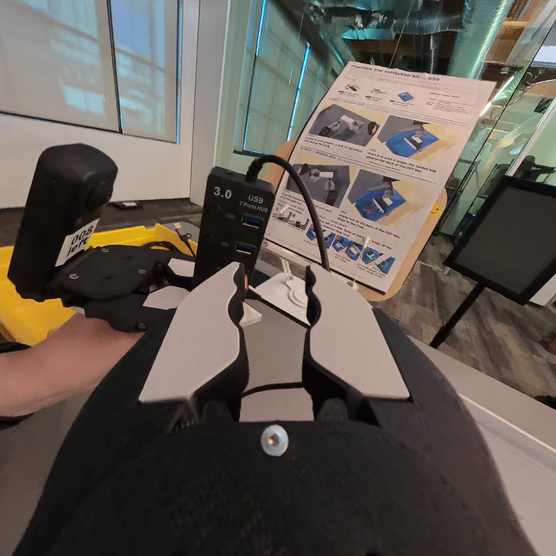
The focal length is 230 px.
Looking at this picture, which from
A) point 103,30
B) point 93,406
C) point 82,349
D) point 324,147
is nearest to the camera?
point 93,406

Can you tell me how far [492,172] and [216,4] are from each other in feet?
17.433

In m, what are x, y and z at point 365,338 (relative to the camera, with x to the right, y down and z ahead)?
(0.030, 0.021, 0.080)

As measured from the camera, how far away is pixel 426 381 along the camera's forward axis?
2.60 inches

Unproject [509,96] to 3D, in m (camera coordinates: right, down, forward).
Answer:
(3.493, -2.745, 3.523)

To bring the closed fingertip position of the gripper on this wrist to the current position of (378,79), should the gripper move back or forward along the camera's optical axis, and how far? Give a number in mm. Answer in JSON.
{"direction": "forward", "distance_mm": 329}

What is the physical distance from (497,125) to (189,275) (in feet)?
20.644

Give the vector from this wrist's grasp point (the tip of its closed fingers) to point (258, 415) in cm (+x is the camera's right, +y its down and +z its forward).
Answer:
(-2.6, 19.8, 18.0)

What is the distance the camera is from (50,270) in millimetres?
163

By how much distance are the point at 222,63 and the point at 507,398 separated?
3.635 metres

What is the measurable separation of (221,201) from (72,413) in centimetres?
31.8

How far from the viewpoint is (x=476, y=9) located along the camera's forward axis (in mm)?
2555

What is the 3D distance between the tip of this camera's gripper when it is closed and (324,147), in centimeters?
41.3

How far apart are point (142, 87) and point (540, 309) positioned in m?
5.518

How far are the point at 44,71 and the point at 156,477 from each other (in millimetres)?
3162

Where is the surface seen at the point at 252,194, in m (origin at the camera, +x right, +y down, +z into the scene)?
(-0.017, -0.055, 0.153)

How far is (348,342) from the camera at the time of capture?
78mm

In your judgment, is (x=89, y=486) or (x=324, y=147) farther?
(x=324, y=147)

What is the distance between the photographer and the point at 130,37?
2272 millimetres

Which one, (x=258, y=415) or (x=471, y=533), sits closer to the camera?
(x=471, y=533)

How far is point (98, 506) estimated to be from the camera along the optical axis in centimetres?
4.1

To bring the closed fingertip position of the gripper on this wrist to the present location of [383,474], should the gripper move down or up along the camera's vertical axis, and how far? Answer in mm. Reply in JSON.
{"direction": "down", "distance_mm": 45}

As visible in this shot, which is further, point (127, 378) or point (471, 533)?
point (127, 378)

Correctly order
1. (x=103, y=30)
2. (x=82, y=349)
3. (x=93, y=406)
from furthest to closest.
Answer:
(x=103, y=30) → (x=82, y=349) → (x=93, y=406)

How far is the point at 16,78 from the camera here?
1.805 m

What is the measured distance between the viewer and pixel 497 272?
732mm

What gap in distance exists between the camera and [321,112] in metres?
0.479
